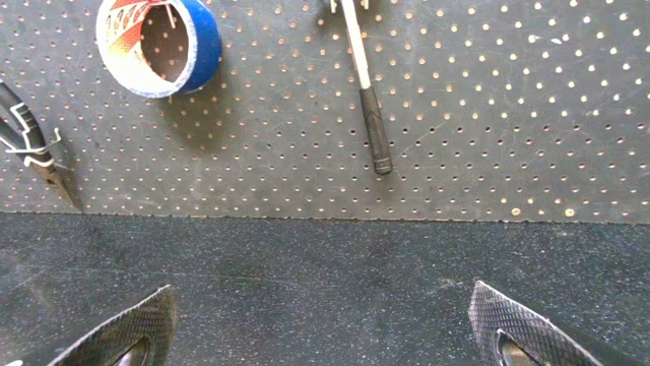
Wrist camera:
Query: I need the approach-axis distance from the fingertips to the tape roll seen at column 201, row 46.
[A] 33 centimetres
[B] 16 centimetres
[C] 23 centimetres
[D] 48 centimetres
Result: C
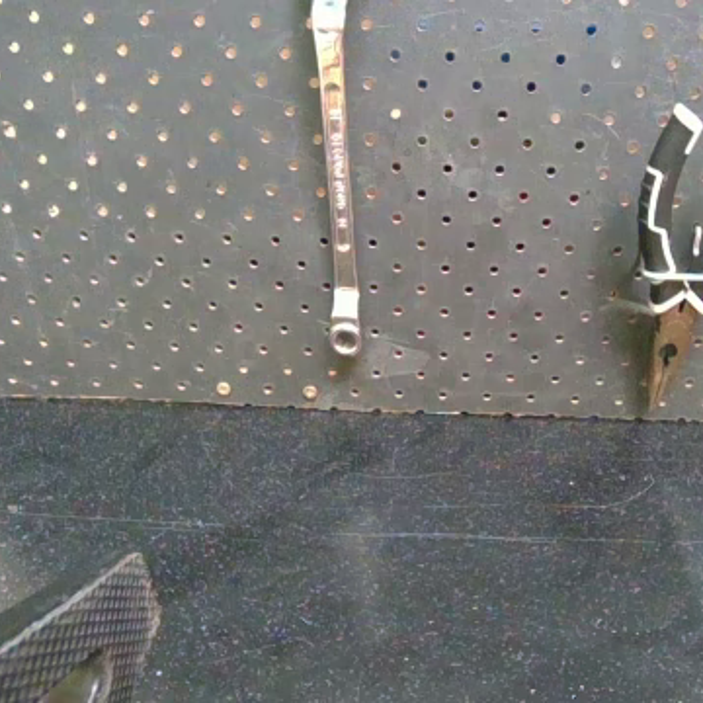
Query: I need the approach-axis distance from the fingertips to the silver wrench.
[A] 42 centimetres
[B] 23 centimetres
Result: B
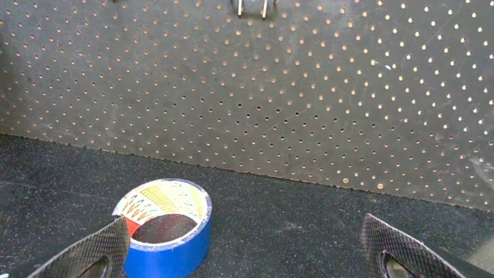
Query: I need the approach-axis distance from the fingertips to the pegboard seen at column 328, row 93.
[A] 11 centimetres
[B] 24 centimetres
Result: B
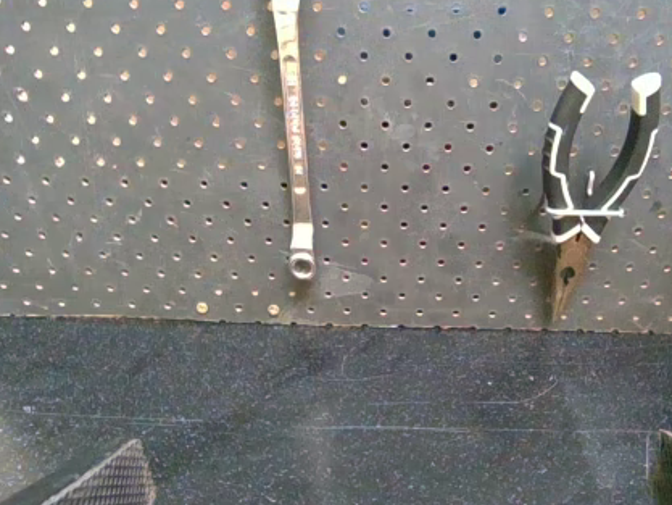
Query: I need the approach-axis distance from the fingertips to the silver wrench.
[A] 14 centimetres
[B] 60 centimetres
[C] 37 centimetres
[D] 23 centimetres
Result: D
